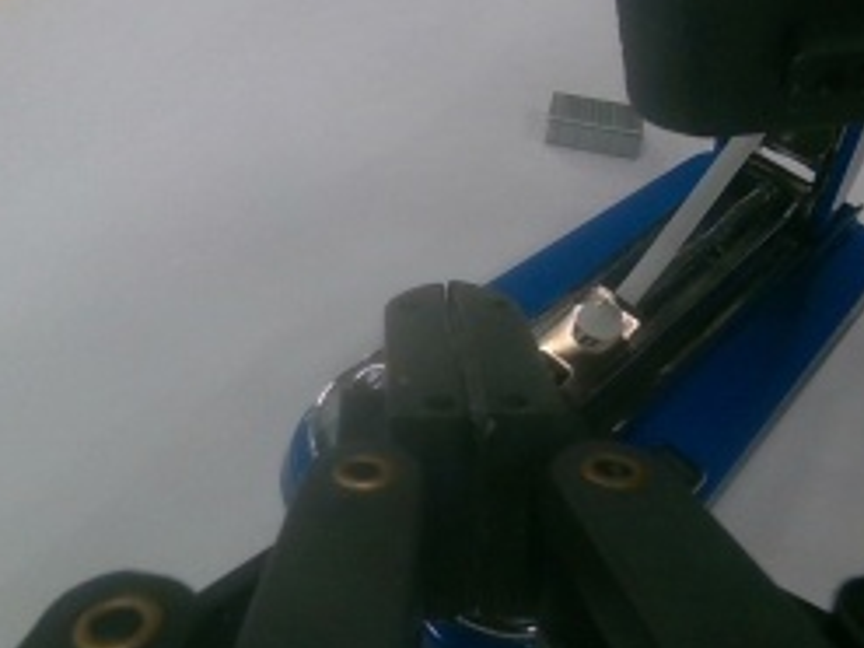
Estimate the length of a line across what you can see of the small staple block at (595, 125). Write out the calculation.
Physical size ≈ 2.3 cm
Edge pixels: (552, 118), (642, 133)
Size in the image = √((642 − 552)² + (133 − 118)²) = 91 px
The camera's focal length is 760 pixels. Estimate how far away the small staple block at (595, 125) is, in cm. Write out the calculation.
Depth = focal length × physical size / size in the image = 760 × 2.3 / 91 = 19.2 cm
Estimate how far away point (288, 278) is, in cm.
16.5
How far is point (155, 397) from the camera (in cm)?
14.5
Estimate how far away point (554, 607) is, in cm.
7.2
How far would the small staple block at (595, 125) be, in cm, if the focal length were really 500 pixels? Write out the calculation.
Depth = focal length × physical size / size in the image = 500 × 2.3 / 91 = 12.6 cm
